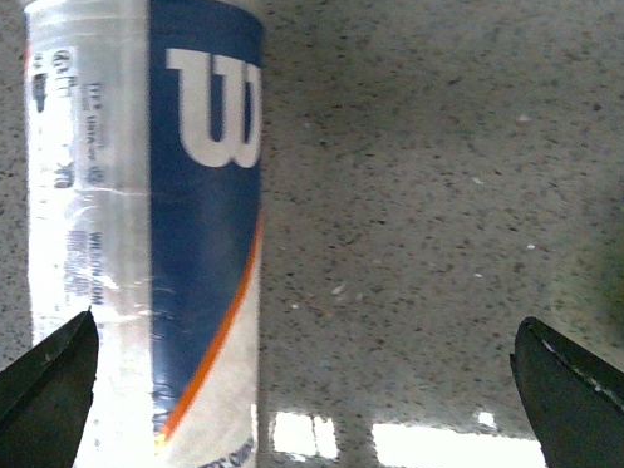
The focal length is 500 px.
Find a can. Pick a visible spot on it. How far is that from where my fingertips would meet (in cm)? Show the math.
Where the fingertips would meet: at (294, 329), depth ~ 10.0 cm
Can: at (145, 57), depth ~ 12.4 cm
Forward = object depth - fingertip depth = 12.4 - 10.0 = 2.4 cm
Right of the fingertips ~ -3.5 cm
Down from the fingertips ~ -6.2 cm
Straight-line distance = sqrt(forward**2 + right**2 + down**2) = sqrt(2.4**2 + (-3.5)**2 + (-6.2)**2) = 7.5 cm
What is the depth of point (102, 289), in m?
0.130
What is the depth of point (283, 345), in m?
0.201
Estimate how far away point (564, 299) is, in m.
0.186
